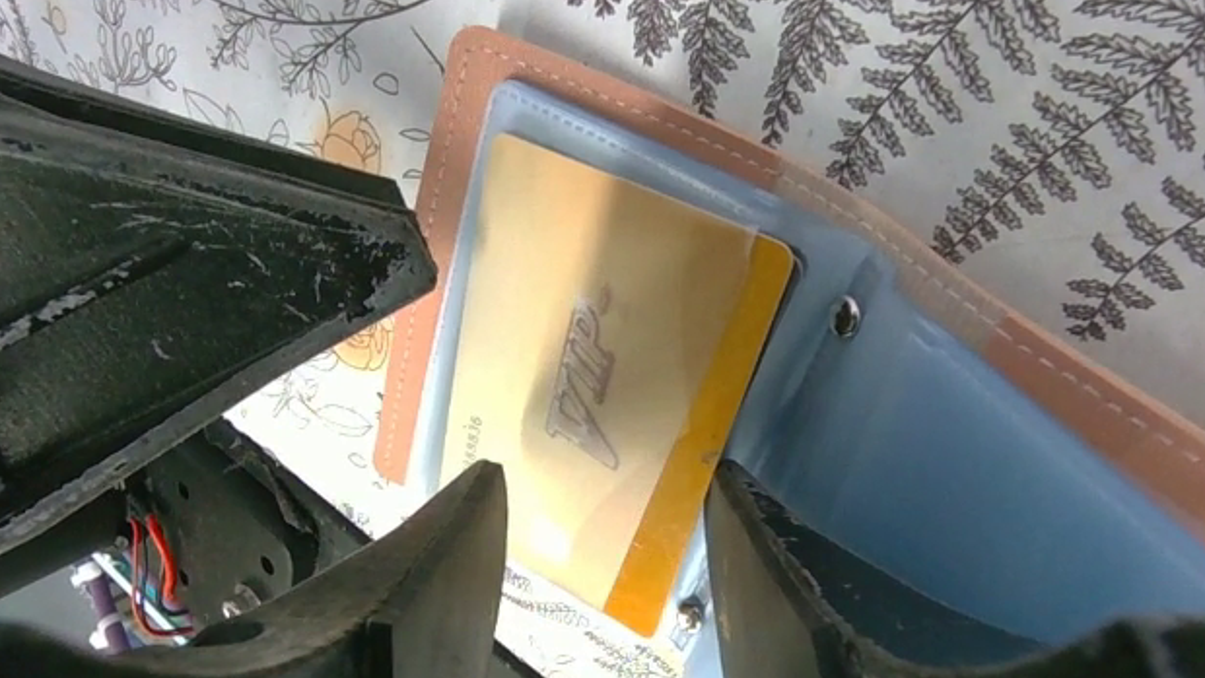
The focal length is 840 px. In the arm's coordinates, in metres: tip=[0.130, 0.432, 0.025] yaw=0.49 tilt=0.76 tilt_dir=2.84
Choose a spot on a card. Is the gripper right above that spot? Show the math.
Card: pixel (626, 288)
Spot straight below the gripper: (616, 471)
Error right in the image ≈ 0.002 m
Error up in the image ≈ 0.034 m
Image right, in the arm's axes = (cos(yaw), sin(yaw)) = (cos(0.49), sin(0.49)) = (0.882, 0.471)
Image up, in the arm's axes = (-sin(yaw), cos(yaw)) = (-0.471, 0.882)
Move = error right × image right + error up × image up = 0.002 × (0.882, 0.471) + 0.034 × (-0.471, 0.882) = (-0.014, 0.031) m
Goal = tip + move = (0.130, 0.432) + (-0.014, 0.031) = (0.116, 0.463) m
Length of the move = √((-0.014)² + 0.031²) = 0.034 m
Lined up (within 0.02 m)? 0.034 ≥ 0.02, so no
